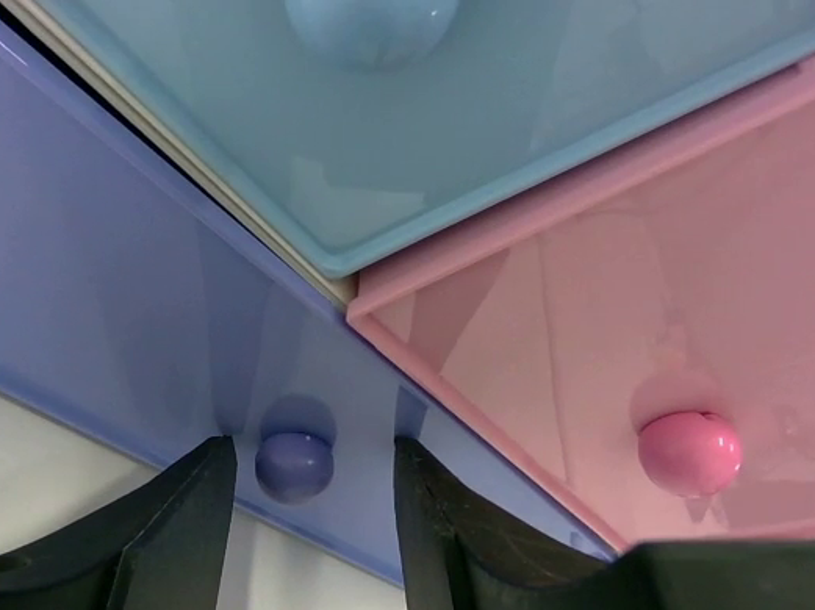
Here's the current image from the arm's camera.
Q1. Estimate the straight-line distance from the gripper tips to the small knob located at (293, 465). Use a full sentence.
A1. From the fingertips, the distance to the small knob located at (293, 465) comes to 0.6 cm.

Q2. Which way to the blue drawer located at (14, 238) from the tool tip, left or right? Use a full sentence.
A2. For alignment with the blue drawer located at (14, 238), the direction of travel is left.

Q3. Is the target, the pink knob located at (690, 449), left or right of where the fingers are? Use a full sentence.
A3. To reach the pink knob located at (690, 449), the hand has to go right.

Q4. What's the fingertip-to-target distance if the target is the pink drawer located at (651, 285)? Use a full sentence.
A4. The pink drawer located at (651, 285) is located 8.4 cm from the end effector's fingertips.

